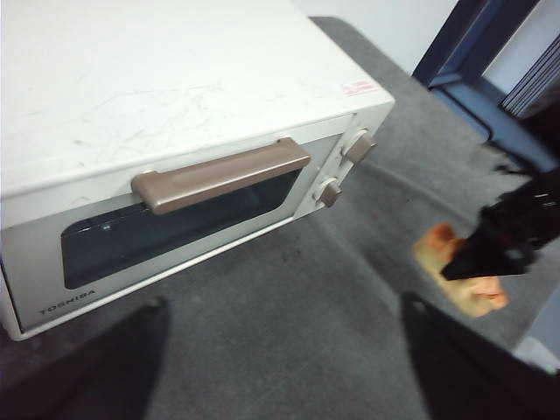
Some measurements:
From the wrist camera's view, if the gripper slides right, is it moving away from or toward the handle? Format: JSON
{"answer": "away from"}
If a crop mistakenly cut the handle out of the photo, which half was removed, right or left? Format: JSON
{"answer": "left"}
